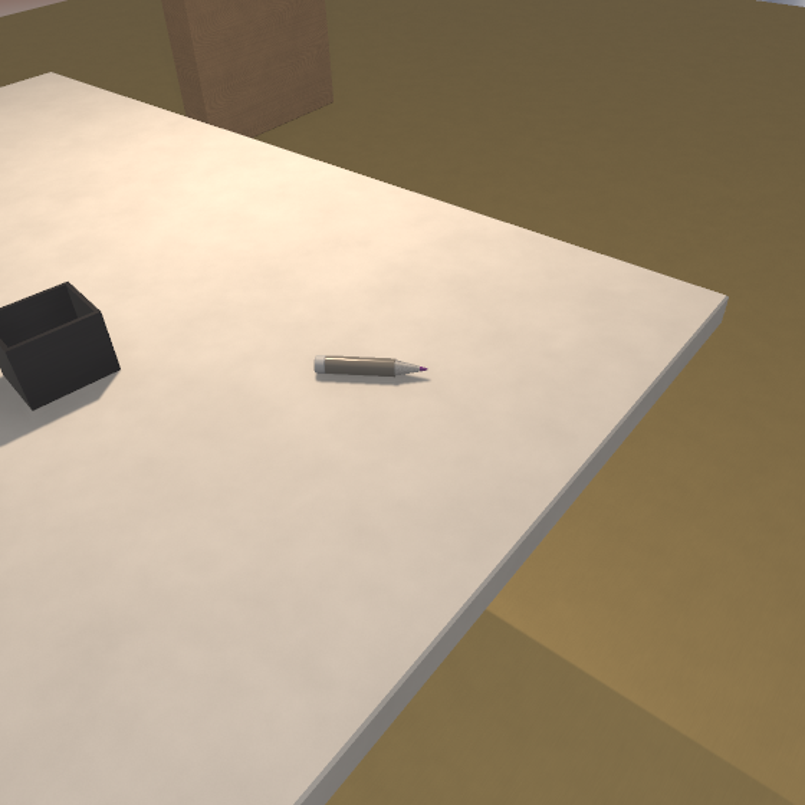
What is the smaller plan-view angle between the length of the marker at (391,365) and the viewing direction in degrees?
82°.
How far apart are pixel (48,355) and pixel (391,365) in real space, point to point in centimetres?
25cm.
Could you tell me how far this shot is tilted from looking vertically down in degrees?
49°.
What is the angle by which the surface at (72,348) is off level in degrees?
90°.
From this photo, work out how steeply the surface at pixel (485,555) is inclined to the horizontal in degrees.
0°.
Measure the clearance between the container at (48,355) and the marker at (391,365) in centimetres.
15cm.
